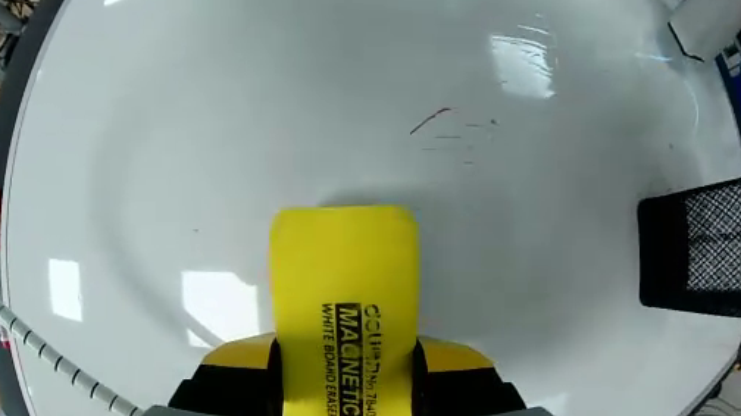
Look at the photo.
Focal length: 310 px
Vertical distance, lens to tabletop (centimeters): 13.7
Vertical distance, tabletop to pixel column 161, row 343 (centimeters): 0.0
